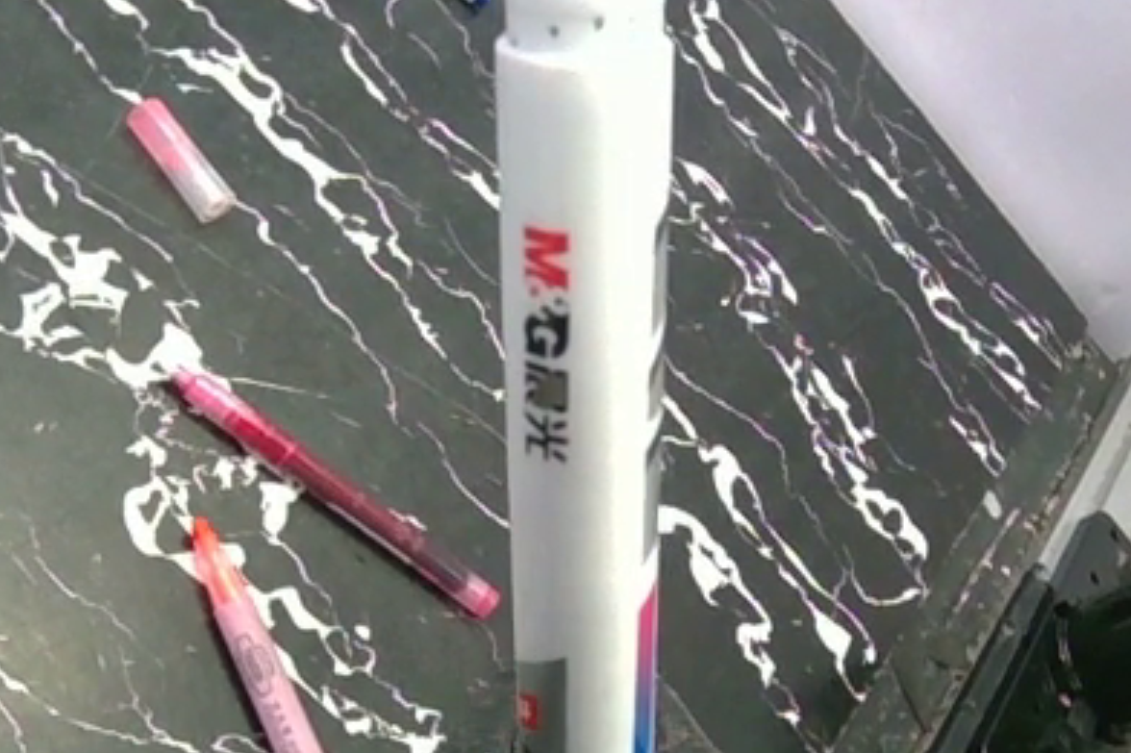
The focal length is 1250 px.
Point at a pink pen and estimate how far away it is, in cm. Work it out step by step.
Pixel: (396, 532)
Endpoints: (177, 373), (494, 608)
Size in the image = sqrt((494 - 177)^2 + (608 - 373)^2) = 395 px
Real size: about 11.5 cm
Depth = focal length * real size / size in the image = 1250 * 11.5 / 395 = 36.4 cm
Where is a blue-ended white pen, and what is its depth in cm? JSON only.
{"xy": [581, 56], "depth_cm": 6.5}
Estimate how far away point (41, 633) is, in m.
0.31
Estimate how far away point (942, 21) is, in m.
0.71
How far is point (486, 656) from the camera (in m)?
0.38
